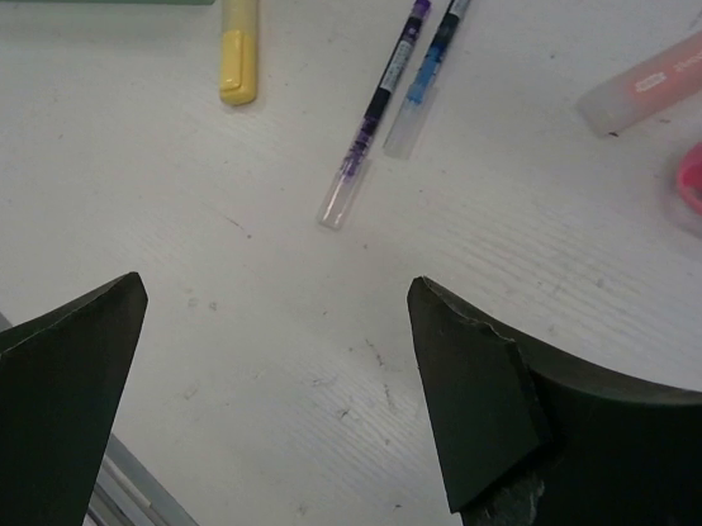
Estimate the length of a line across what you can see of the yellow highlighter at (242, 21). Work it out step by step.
Physical size ≈ 2.3 cm
Edges: (222, 20), (257, 22)
Size in the image = √((257 − 222)² + (22 − 20)²) = 35 px
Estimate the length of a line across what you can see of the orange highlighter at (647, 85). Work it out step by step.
Physical size ≈ 2.5 cm
Edges: (636, 65), (661, 111)
Size in the image = √((661 − 636)² + (111 − 65)²) = 52 px
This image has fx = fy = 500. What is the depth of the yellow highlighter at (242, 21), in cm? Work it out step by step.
Depth = focal length × physical size ÷ size in the image = 500 × 2.3 ÷ 35 = 32.9 cm
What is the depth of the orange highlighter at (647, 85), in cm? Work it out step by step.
Depth = focal length × physical size ÷ size in the image = 500 × 2.5 ÷ 52 = 24.0 cm
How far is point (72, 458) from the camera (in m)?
0.10
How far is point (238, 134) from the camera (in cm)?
32.0
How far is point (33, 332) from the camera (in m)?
0.10
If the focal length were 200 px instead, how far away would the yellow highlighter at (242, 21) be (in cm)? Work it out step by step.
Depth = focal length × physical size ÷ size in the image = 200 × 2.3 ÷ 35 = 13.1 cm
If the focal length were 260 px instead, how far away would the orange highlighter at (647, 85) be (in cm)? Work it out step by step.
Depth = focal length × physical size ÷ size in the image = 260 × 2.5 ÷ 52 = 12.5 cm
